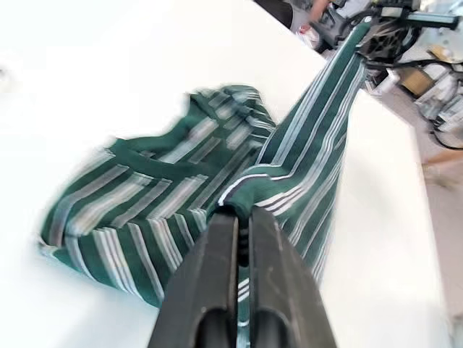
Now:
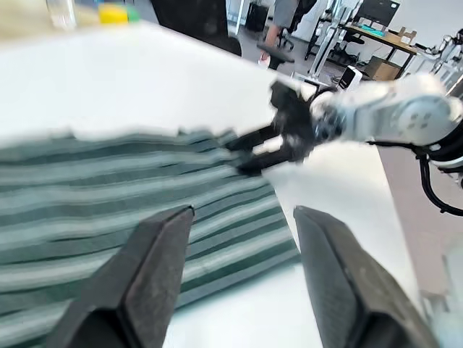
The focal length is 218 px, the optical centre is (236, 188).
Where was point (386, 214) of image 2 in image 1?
[428, 247]
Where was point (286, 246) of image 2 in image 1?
hidden
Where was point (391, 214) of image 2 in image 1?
[431, 247]
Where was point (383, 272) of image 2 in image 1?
on the gripper
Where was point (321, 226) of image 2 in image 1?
on the gripper
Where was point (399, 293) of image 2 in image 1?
on the gripper
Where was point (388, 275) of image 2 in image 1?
on the gripper
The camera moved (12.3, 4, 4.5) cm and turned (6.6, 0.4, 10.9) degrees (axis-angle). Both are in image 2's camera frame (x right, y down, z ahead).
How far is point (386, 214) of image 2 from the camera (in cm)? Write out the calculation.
Match in image 1: (428, 247)
Lens distortion: small
Without the rotation = (428, 247) rotated by (-6.6, -0.4, -10.9) degrees = (441, 235)
Shift in x = 441 - 386 = 55 px
Pixels from centre = 441 - 236 = 205 px
Depth = (focal length × move right - pixels from centre × move ahead) / shift = (218 × 12.3 - 205 × 4.5) / 55 = (2681.4 - 922.5) / 55 = 1758.9 / 55 = 32.0 cm
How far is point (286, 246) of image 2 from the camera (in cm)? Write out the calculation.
Match in image 1: hidden, so can't triangulate
Estimated depth ≈ 21.8 cm
